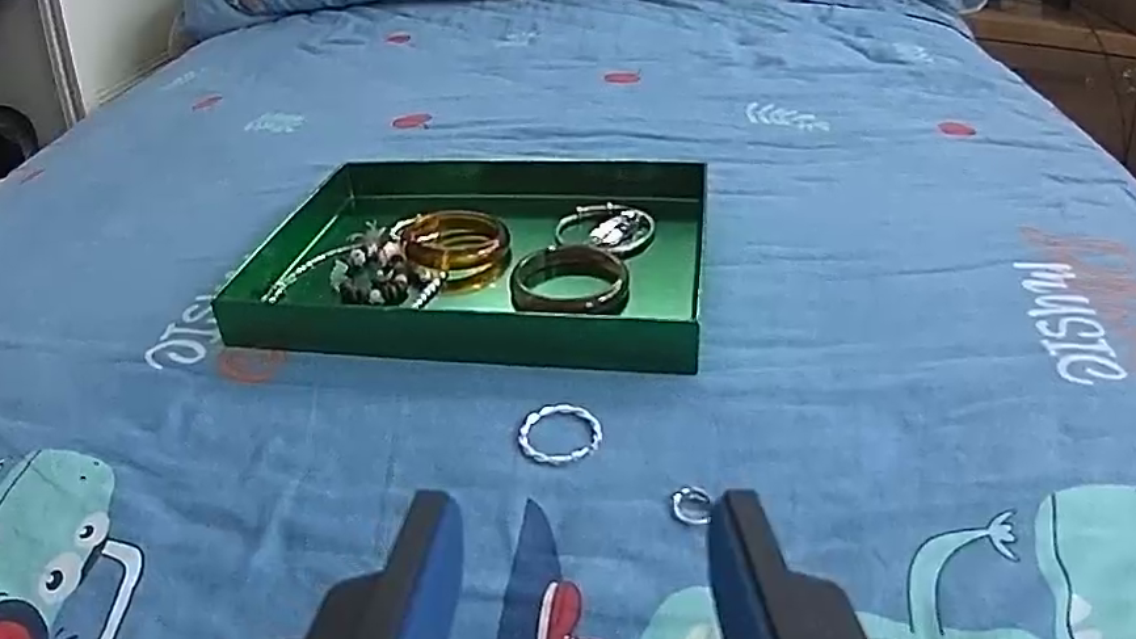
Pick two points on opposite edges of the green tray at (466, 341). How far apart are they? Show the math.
Real size ≈ 31.0 cm
Edges: (258, 246), (702, 269)
Apparent size = √((702 - 258)² + (269 - 246)²) = 445 px
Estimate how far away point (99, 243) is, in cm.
64.8
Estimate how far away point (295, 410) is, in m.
0.43
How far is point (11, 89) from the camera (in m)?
1.45
